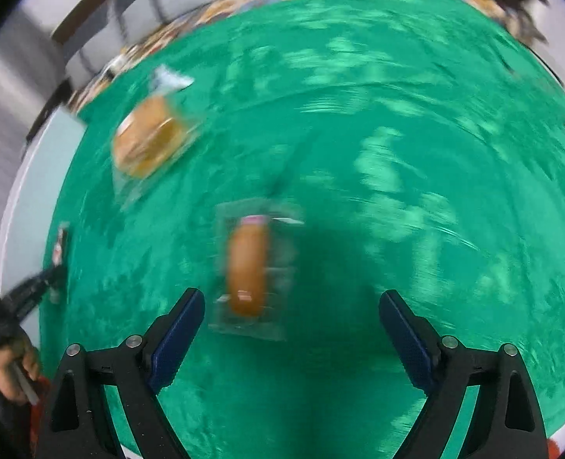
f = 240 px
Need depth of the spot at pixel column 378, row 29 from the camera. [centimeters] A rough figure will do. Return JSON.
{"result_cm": 21}
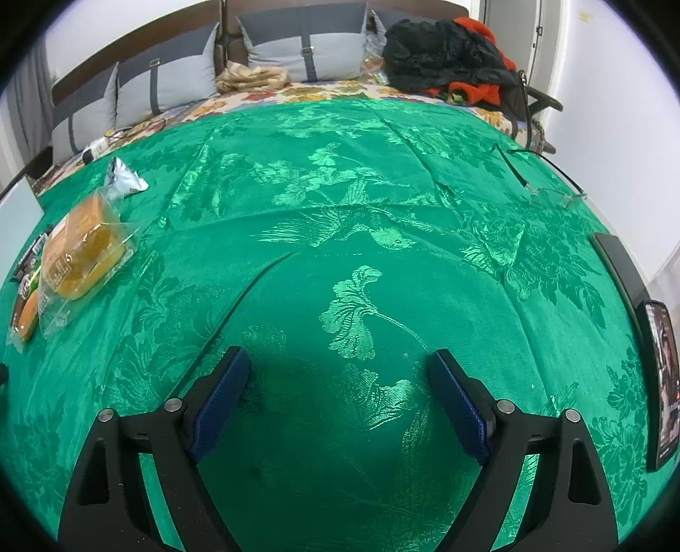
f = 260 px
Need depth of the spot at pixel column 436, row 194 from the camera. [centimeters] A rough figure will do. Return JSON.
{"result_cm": 20}
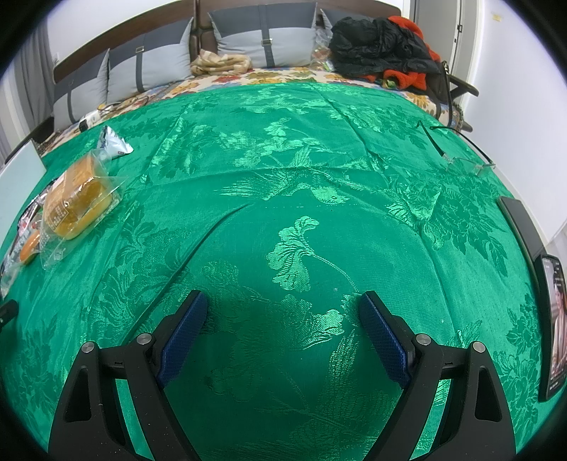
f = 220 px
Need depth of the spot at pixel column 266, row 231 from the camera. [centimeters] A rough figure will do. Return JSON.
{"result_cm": 15}
